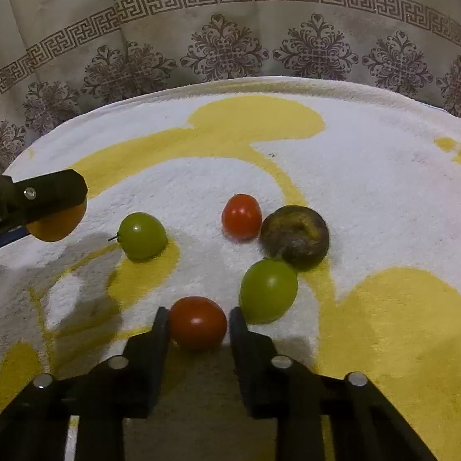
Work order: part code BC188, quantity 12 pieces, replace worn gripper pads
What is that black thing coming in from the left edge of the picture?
It looks like part of a black tool or gripper with a metal screw, with a round orange object by its tip.
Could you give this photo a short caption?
A black gripper reaches for one of several small fruits spread out in front of a patterned curtain.
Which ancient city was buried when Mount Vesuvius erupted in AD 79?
Pompeii was buried by that eruption, along with nearby towns such as Herculaneum.
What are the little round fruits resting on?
They are resting on a white cloth with a yellow pattern.
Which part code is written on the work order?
BC188
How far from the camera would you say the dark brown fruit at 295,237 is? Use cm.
12.5
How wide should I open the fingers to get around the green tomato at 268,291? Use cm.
2.8
